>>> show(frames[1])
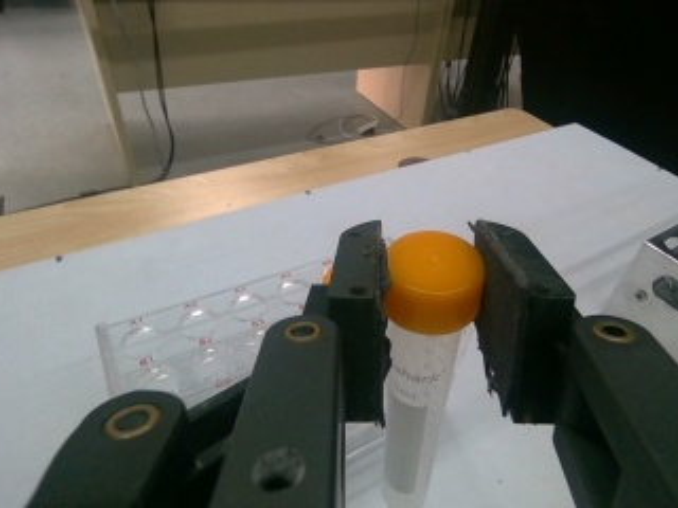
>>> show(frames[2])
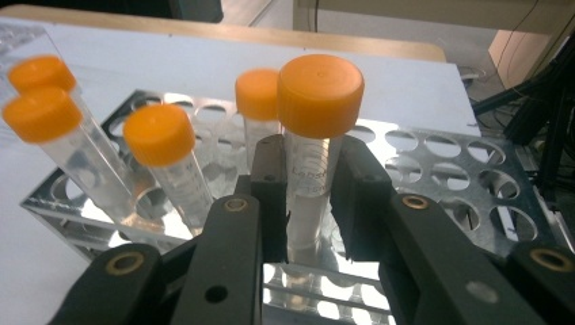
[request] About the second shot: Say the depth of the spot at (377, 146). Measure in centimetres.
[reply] 17
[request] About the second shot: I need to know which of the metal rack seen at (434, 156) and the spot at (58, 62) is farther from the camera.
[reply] metal rack seen at (434, 156)
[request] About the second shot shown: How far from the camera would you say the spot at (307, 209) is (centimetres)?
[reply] 9
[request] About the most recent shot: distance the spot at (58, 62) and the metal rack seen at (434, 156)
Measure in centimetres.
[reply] 19
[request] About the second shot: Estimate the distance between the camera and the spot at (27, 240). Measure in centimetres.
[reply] 21
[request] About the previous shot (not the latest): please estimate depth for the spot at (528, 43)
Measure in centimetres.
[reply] 137
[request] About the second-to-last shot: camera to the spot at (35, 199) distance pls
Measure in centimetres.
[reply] 154
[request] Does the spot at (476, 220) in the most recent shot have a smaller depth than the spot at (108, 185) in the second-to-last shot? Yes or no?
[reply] yes
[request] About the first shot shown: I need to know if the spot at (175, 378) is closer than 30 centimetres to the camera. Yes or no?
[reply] yes
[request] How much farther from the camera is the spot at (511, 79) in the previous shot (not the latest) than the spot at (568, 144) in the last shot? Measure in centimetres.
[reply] 38
